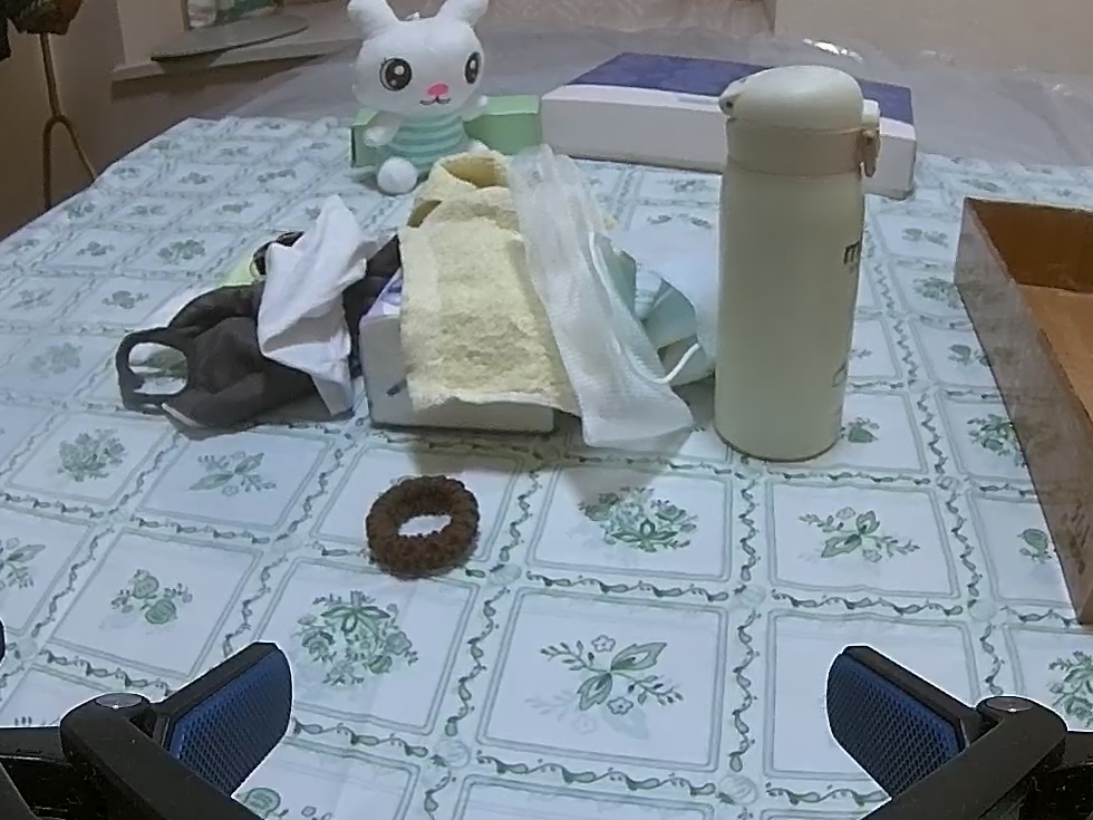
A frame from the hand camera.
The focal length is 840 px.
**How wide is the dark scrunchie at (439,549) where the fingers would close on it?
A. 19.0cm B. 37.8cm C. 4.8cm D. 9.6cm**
C

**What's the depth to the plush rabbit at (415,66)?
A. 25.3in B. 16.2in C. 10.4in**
A

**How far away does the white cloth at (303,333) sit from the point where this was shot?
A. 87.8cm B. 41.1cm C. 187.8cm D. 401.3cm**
B

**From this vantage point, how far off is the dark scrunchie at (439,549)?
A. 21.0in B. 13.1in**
B

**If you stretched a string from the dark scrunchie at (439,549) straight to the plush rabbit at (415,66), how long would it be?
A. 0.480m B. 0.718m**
A

